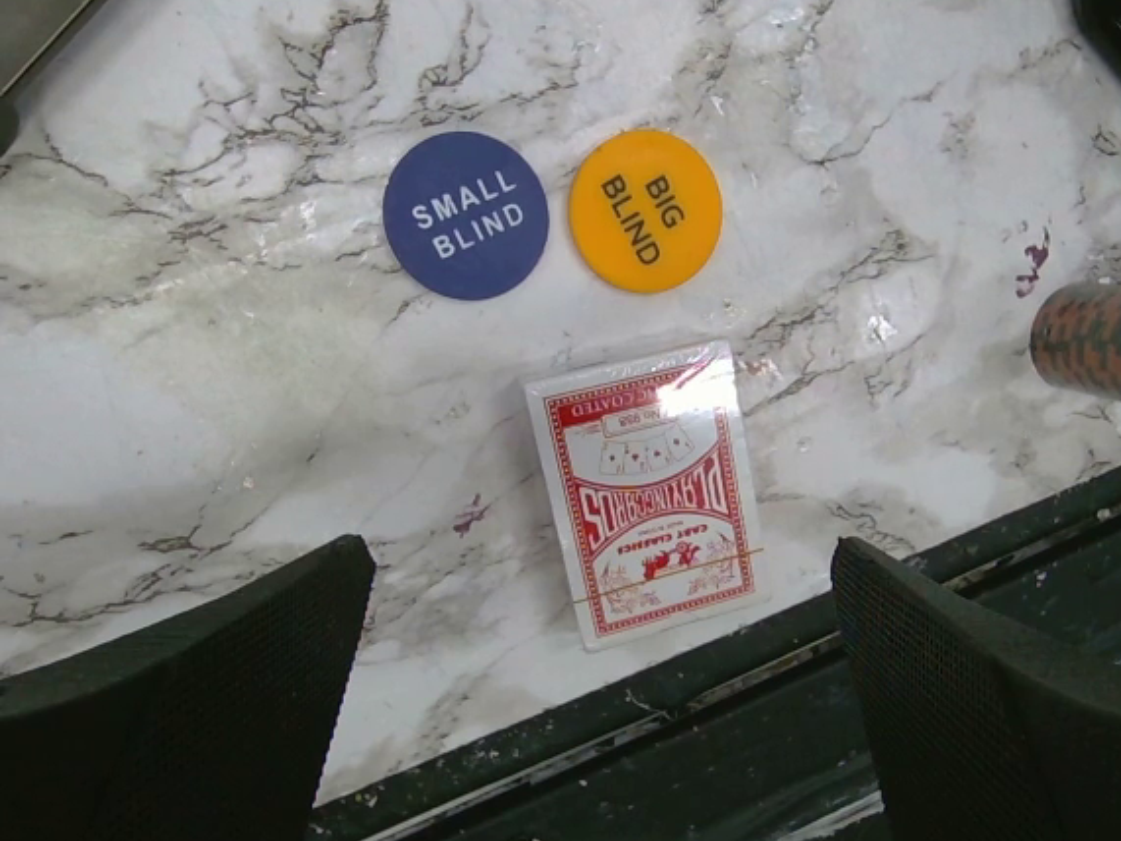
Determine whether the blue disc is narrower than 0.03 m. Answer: nope
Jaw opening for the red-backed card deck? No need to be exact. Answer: 0.06 m
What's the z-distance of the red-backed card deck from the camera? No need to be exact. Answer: 0.24 m
